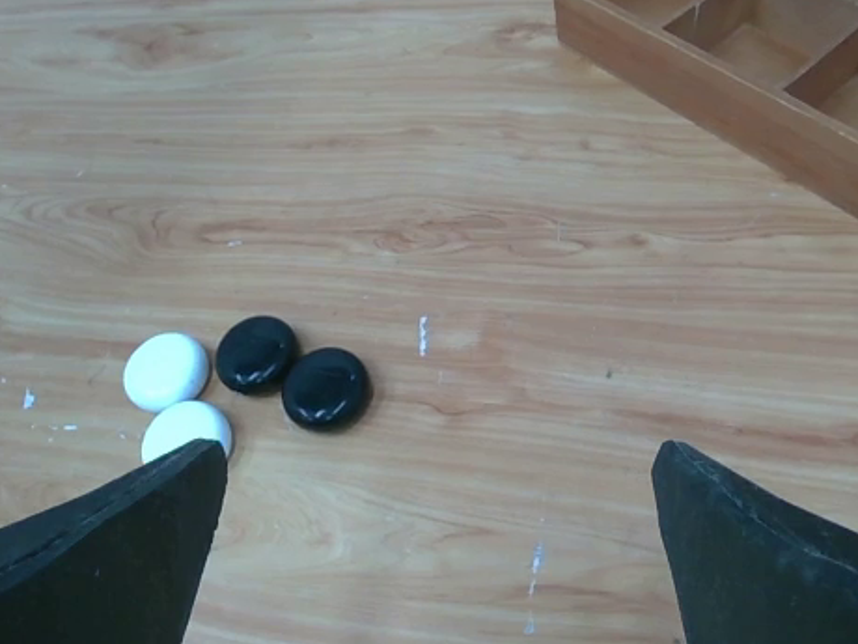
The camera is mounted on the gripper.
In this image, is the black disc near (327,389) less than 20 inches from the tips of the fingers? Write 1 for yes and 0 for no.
1
